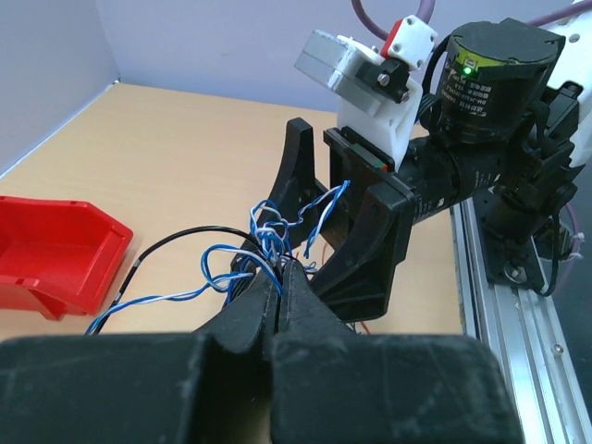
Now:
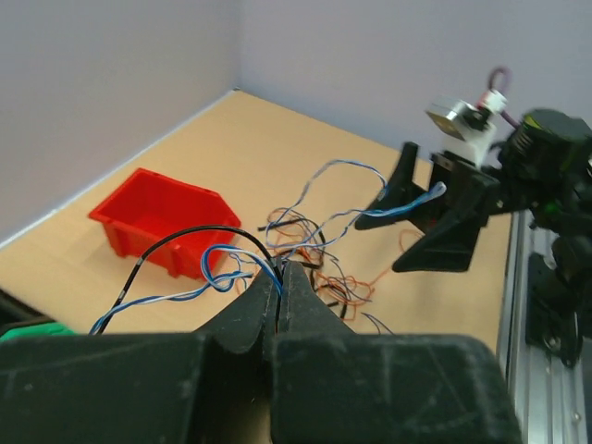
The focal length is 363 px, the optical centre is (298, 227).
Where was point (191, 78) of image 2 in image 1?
[44, 75]
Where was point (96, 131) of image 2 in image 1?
out of view
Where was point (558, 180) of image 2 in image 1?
moved
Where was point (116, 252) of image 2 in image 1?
out of view
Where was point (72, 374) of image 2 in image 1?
on the gripper
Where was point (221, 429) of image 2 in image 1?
on the gripper
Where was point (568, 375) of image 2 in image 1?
[539, 304]
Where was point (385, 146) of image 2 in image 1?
[295, 108]
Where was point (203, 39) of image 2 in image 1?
[43, 24]
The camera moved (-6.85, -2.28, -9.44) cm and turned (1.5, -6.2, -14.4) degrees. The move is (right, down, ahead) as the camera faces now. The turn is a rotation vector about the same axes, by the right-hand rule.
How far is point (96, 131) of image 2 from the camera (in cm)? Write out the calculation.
In image 1: out of view, so can't triangulate
Estimated depth ≈ 60.3 cm
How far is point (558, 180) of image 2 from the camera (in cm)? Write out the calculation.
In image 1: it moved, so can't triangulate
Estimated depth ≈ 37.6 cm
